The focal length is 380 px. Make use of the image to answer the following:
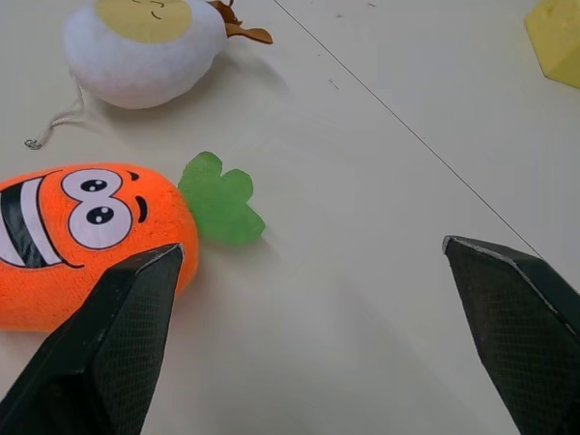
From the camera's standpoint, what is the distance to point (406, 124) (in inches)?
11.24

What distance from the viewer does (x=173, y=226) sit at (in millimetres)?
154

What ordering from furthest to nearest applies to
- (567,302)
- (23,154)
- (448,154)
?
1. (448,154)
2. (23,154)
3. (567,302)

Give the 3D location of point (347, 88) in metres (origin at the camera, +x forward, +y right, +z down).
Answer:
(0.288, 0.044, -0.098)

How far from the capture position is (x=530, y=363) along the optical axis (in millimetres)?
70

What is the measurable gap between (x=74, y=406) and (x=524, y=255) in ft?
0.280

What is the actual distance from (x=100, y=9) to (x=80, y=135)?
6.8 centimetres

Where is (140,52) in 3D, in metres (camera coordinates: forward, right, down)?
(0.193, -0.077, -0.086)

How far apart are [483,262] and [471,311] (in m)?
0.015

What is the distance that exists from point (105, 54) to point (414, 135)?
20.9cm

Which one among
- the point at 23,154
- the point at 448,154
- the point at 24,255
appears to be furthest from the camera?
the point at 448,154

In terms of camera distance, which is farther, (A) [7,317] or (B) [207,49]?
(B) [207,49]

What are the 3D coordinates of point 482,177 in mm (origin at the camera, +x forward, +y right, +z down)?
(279, 140, -29)

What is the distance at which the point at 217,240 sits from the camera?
18.3 centimetres

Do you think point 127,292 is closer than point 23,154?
Yes

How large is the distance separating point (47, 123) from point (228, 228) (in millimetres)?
125

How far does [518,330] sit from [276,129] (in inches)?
7.96

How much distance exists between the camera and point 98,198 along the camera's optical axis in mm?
146

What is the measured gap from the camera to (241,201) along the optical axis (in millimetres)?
185

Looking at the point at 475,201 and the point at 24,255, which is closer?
the point at 24,255

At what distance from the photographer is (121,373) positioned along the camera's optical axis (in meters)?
0.065

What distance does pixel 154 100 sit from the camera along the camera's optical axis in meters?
0.210

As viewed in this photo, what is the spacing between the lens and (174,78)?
0.207 m
